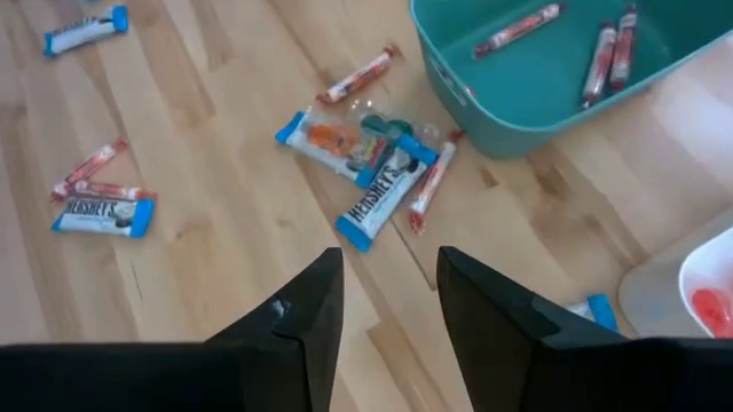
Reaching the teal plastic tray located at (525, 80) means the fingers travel 12.1 cm right, 4.2 cm up and 22.7 cm forward.
